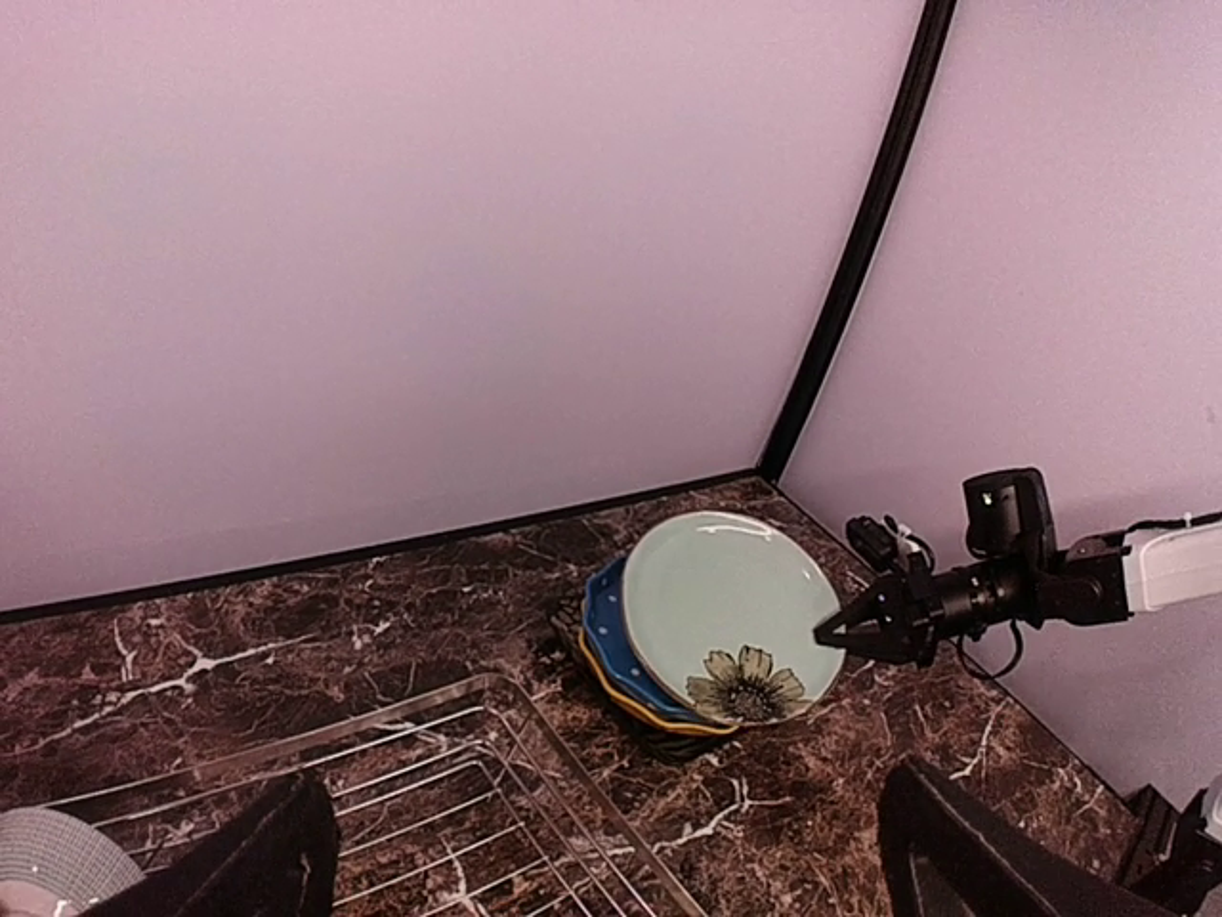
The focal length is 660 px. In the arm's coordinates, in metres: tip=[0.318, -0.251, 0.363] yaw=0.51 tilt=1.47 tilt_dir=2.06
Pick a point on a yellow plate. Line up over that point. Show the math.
Yellow plate: at (625, 702)
Where the gripper would land: below the picture
Offset right in the picture ≈ 0.092 m
Offset up in the picture ≈ 0.277 m
Picture right, in the arm's axes = (cos(yaw), sin(yaw)) = (cos(0.51), sin(0.51)) = (0.873, 0.488)
Picture up, in the arm's axes = (-sin(yaw), cos(yaw)) = (-0.488, 0.873)
Move = offset right × picture right + offset up × picture up = 0.092 × (0.873, 0.488) + 0.277 × (-0.488, 0.873) = (-0.055, 0.287) m
Target = tip + move = (0.318, -0.251) + (-0.055, 0.287) = (0.263, 0.036) m
Distance to move = √((-0.055)² + 0.287²) = 0.292 m
Lined up to begin with (within 0.02 m)? 0.292 ≥ 0.02, so no
